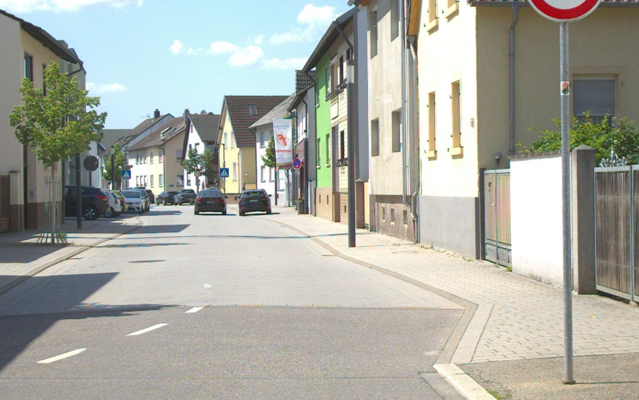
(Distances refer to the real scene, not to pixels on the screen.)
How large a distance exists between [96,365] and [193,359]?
87 centimetres

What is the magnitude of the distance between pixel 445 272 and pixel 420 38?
12.6 metres

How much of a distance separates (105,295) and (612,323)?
7.28 metres

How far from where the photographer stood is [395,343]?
13.3 m

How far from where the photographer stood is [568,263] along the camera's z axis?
18809 mm

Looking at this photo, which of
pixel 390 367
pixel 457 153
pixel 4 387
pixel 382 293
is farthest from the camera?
pixel 457 153

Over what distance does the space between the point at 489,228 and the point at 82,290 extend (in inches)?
367

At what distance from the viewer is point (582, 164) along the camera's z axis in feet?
58.9

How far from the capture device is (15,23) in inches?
1889

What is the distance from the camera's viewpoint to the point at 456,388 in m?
10.5

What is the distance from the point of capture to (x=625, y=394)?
9.69m

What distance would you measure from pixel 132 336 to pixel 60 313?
8.77 ft

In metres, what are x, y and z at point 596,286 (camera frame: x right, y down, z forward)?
(3.50, 1.09, 17.53)

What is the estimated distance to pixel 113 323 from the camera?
1482 centimetres

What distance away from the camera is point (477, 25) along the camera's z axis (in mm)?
27249

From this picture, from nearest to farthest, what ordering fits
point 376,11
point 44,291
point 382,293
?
point 382,293, point 44,291, point 376,11

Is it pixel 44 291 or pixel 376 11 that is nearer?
pixel 44 291

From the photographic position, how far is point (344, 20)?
47.9 m

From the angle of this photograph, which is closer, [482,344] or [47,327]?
[482,344]

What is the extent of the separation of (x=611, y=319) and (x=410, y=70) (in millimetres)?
21847

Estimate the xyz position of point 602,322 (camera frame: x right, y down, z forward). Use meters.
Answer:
(2.86, 1.23, 14.01)

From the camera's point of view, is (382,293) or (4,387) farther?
(382,293)

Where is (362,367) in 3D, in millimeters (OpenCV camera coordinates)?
(361, 1398, 11648)
